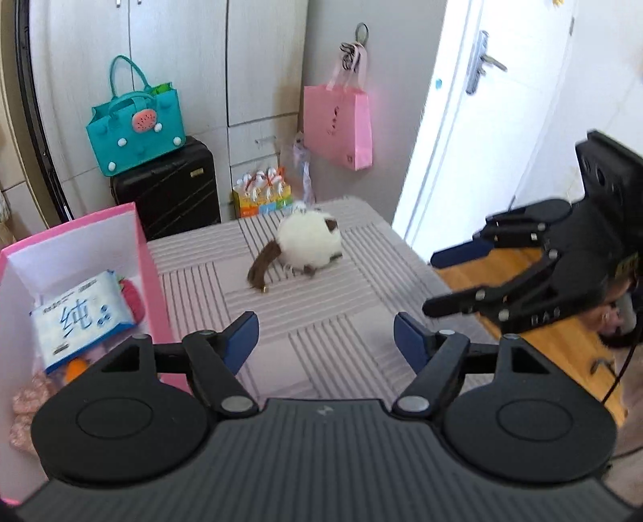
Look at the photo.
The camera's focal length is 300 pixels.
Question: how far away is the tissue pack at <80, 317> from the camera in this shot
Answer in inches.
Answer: Roughly 9.1 inches

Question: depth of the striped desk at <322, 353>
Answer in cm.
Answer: Roughly 30.5 centimetres

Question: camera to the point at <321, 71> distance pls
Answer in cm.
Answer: Roughly 103.8 centimetres

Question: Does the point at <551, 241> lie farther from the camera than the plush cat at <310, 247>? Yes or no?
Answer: No

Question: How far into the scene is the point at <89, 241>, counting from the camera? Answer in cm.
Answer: Roughly 27.1 centimetres

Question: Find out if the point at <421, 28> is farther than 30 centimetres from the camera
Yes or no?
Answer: Yes

